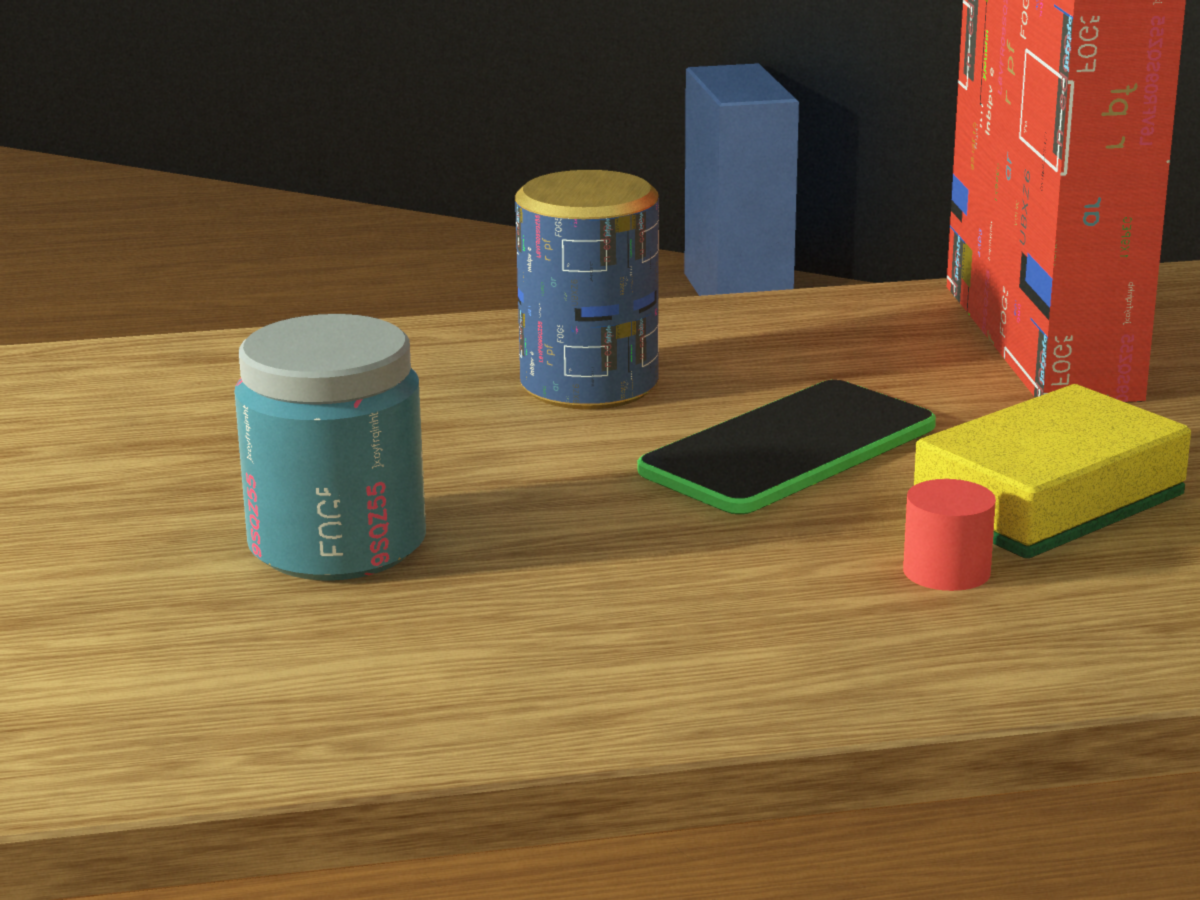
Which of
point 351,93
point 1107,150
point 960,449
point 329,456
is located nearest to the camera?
point 329,456

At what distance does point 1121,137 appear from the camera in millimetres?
1064

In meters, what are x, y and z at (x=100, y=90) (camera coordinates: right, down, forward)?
(-0.987, -0.710, 4.246)

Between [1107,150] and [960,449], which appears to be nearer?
[960,449]

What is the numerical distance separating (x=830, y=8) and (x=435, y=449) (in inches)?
99.49

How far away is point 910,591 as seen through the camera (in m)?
0.932

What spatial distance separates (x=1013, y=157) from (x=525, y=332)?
0.276m

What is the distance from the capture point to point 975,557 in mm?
929

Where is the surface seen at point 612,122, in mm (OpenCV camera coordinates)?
(22, -568, 3726)

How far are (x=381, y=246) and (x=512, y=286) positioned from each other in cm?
32.5

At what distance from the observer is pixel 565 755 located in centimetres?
81.3

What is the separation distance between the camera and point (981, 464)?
97.0 centimetres

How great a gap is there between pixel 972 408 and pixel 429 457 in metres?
0.284

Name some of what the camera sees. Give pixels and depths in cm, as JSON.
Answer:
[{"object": "can", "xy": [588, 288], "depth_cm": 109.2}, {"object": "sponge", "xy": [1061, 465], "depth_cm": 96.8}]

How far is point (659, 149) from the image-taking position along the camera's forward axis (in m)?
3.702

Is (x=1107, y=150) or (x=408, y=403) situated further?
(x=1107, y=150)

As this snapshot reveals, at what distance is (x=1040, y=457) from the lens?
976 mm

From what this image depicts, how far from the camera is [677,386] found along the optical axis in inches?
45.31
